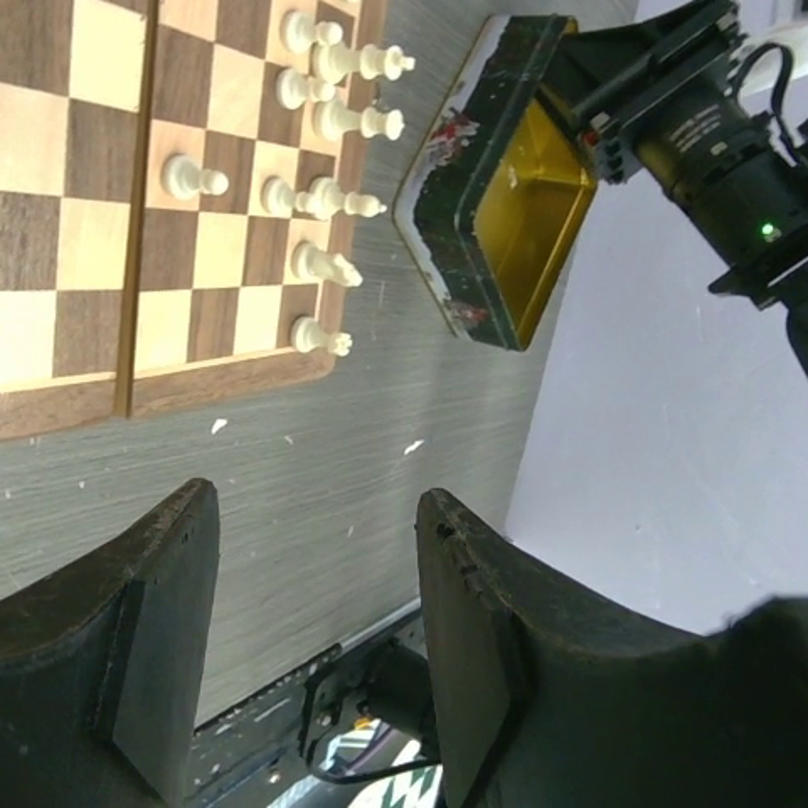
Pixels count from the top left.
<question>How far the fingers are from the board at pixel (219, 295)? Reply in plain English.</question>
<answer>About 0.175 metres straight-line.</answer>
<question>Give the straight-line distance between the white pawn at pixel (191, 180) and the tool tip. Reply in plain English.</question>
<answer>Approximately 0.159 metres.</answer>
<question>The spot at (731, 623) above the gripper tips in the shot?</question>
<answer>No.</answer>
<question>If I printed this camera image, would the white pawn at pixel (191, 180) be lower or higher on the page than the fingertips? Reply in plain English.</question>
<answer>The white pawn at pixel (191, 180) is higher in the camera image.</answer>
